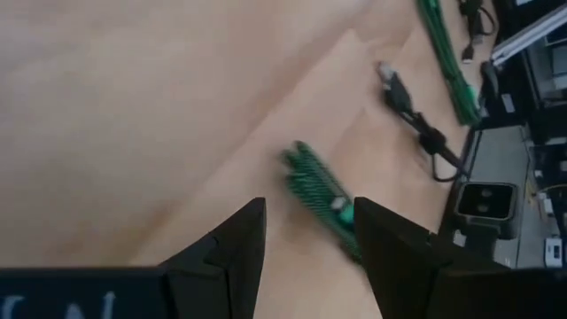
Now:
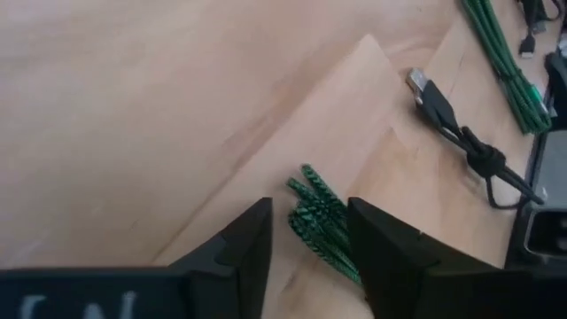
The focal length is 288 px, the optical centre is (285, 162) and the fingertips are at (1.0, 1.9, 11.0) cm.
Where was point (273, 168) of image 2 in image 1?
[269, 143]
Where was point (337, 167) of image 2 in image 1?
[321, 138]
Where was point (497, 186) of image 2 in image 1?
[439, 163]
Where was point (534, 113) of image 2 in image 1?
[469, 108]
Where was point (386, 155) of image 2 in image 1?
[358, 131]
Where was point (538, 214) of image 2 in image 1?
[467, 186]
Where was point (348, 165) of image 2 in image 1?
[330, 137]
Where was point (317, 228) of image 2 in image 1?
[309, 188]
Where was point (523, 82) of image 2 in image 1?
[462, 82]
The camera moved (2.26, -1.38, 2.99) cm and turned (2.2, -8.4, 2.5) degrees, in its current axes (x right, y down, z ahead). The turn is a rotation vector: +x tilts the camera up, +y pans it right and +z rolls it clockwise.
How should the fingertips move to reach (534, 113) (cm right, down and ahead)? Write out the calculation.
In image 1: (469, 108)
Lens distortion: small
With the camera's turn undone = (469, 108) rotated by (-2.2, 8.4, -2.5) degrees = (531, 104)
Parallax in y = 104 - 113 = -9 px, too small to triangulate
Depth ≈ 25.4 cm
Right of the camera ≈ 22.3 cm
Down from the camera ≈ -4.3 cm
Offset = (right, down, depth) - fingertips = (22.3, -4.3, 25.4) - (1.0, 1.9, 11.0) = (21.3, -6.2, 14.4) cm
If I closed now, would that point be between the fingertips? no
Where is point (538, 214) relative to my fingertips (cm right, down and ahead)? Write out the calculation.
In image 1: (467, 186)
Lens distortion: small
With the camera's turn undone = (467, 186) rotated by (-2.2, 8.4, -2.5) degrees = (535, 191)
Parallax in y = 191 - 214 = -23 px
Pixels from centre = 191 - 162 = 29 px
Depth = (focal length · move down - pixels from centre · move ahead) / parallax = (288 · (-1.38) - 29 · 2.99) / (-23) = (-397.44 - 86.71) / (-23) = -484.15 / (-23) = 21.1 cm
Right of the camera ≈ 18.8 cm
Down from the camera ≈ 3.9 cm
Offset = (right, down, depth) - fingertips = (18.8, 3.9, 21.1) - (1.0, 1.9, 11.0) = (17.8, 2.0, 10.1) cm
If I closed now, would that point be between the fingertips? no
